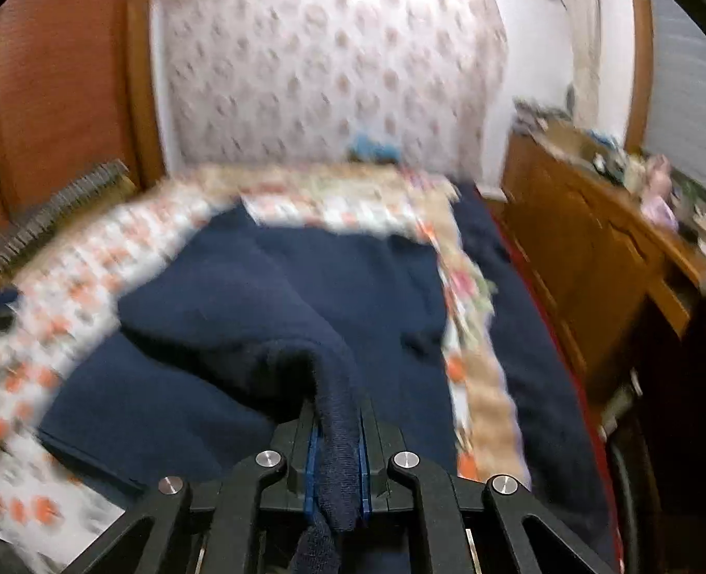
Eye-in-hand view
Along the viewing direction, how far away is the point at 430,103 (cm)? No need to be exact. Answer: 185 cm, roughly.
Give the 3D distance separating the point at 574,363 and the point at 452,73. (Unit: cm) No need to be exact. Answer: Straight line: 179 cm.
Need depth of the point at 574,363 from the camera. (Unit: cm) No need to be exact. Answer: Roughly 117 cm from the viewpoint.
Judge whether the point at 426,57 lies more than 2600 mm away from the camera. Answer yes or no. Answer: no
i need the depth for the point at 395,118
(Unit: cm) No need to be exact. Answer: About 194 cm.
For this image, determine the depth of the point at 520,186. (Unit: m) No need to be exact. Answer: Its depth is about 1.82 m.
